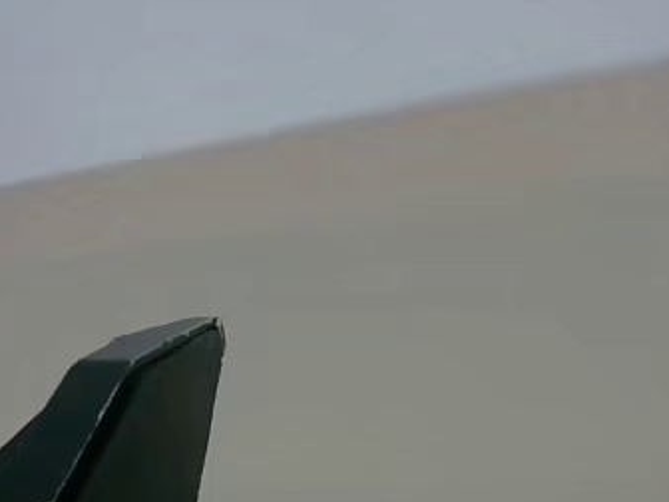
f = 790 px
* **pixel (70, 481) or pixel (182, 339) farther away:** pixel (182, 339)
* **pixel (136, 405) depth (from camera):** 8 cm
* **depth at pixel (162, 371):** 8 cm
